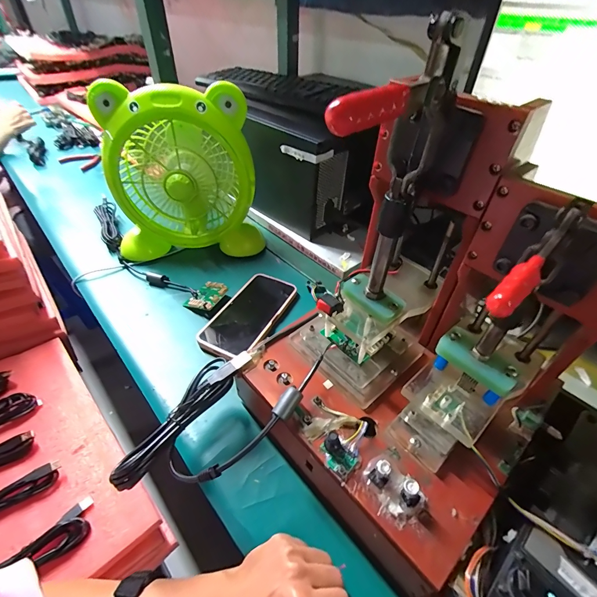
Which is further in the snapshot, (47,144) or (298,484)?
(47,144)

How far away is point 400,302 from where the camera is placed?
32.1 centimetres

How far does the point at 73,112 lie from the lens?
1164 mm

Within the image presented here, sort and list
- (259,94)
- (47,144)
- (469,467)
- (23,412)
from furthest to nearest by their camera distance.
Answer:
(47,144) > (259,94) > (23,412) > (469,467)

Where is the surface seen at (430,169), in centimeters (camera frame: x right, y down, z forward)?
(9.8, -9.5, 24.6)

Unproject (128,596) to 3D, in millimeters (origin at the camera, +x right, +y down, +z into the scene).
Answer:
(-143, 251, 278)

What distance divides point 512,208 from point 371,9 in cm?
83.6

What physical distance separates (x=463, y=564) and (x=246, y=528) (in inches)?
7.32

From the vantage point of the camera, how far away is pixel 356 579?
0.947ft

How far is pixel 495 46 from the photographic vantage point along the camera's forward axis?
1.463 feet

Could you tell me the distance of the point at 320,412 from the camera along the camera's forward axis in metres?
0.316

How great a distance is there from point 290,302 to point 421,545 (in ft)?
1.154

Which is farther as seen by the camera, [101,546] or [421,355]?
[101,546]

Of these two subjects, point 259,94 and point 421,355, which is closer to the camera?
point 421,355

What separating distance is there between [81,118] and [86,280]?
36.75 inches

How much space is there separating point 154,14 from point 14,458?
79.3 cm

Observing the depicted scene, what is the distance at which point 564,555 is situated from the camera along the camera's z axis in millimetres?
244

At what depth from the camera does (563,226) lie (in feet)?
0.595

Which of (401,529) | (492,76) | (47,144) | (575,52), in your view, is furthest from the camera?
(47,144)

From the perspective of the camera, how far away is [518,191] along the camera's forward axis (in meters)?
0.230

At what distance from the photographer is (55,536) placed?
0.427 m

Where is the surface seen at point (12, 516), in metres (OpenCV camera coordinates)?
(-0.386, 0.295, 0.447)

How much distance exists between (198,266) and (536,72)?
1.916ft
